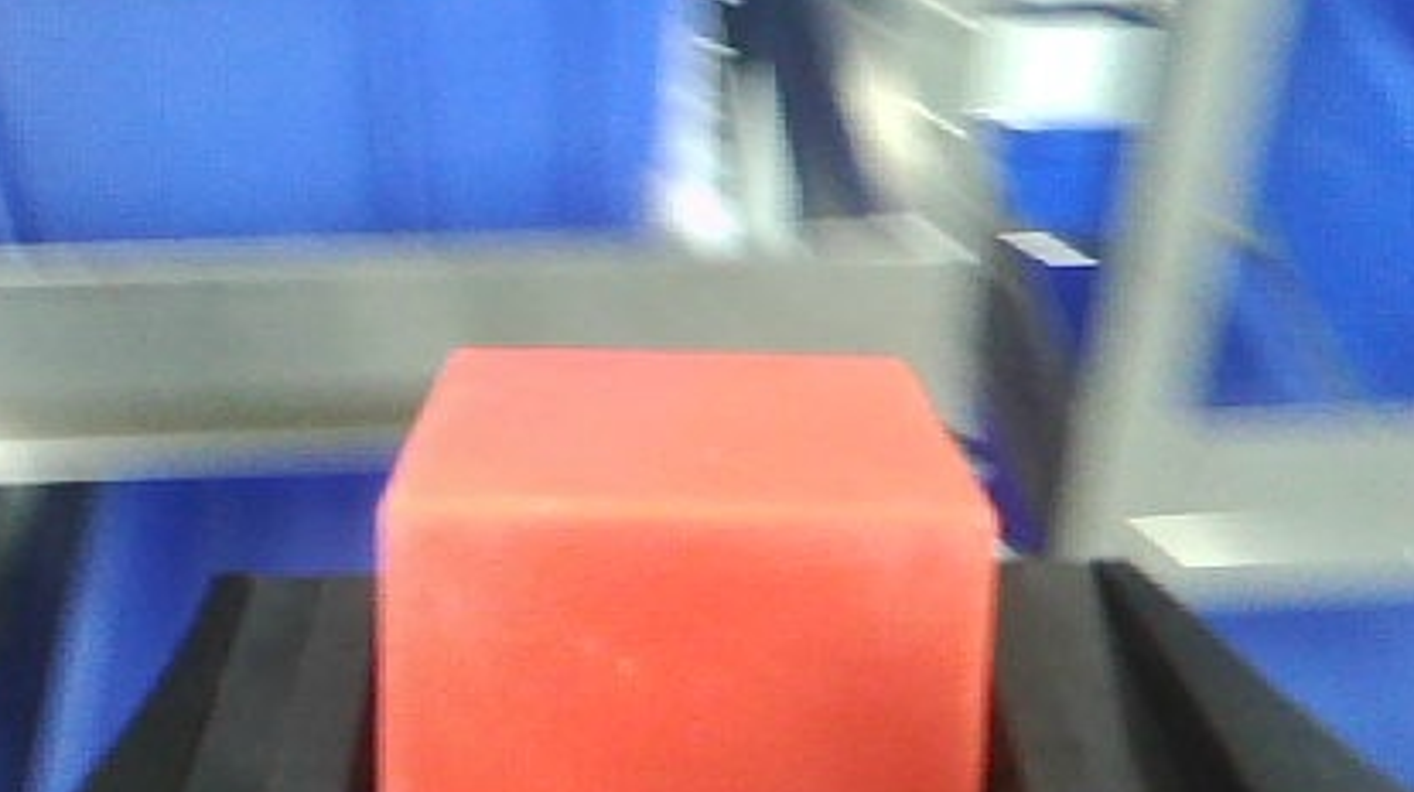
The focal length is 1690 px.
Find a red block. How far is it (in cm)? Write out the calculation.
Location: (684, 592)
Edges: (380, 700), (985, 712)
Size in the image = sqrt((985 - 380)**2 + (712 - 700)**2) = 605 px
Actual size ~ 3.5 cm
Distance = focal length * actual size / size in the image = 1690 * 3.5 / 605 = 9.8 cm
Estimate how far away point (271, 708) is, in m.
0.099
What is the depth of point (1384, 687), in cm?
120.4
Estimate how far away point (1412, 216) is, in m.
0.835
